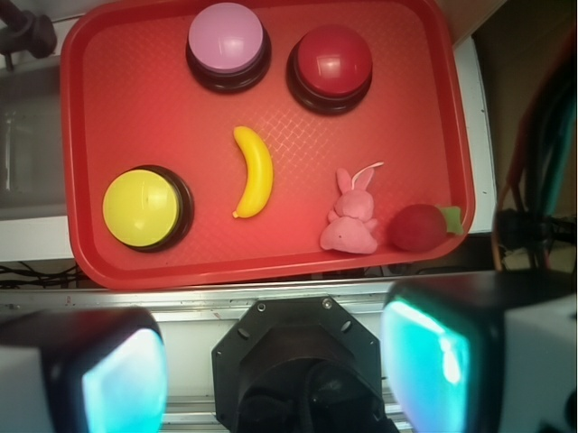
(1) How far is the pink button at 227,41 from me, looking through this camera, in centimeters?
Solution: Roughly 27 centimeters.
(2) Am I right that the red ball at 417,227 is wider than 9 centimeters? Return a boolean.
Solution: False
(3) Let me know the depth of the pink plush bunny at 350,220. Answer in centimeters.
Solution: I'd estimate 27 centimeters.
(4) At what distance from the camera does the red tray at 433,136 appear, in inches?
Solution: It's roughly 12 inches from the lens.
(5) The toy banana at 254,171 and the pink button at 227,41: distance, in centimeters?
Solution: About 12 centimeters, straight-line.
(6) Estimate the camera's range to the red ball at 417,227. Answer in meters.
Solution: Around 0.27 meters.
